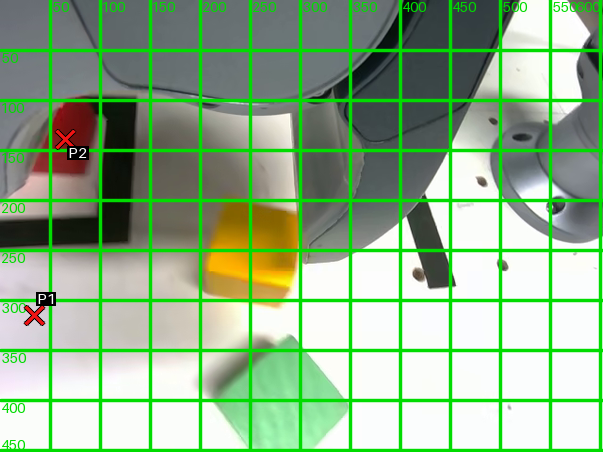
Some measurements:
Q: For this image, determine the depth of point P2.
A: About 18.3 cm from the camera.
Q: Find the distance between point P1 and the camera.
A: 17.4 cm or so.
